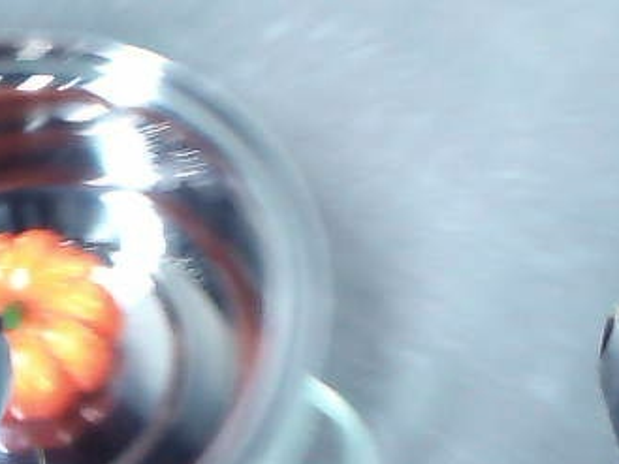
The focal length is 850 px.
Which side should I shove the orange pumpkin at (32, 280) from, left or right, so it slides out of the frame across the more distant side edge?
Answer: left
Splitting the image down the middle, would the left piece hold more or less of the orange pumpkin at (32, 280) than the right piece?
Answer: more
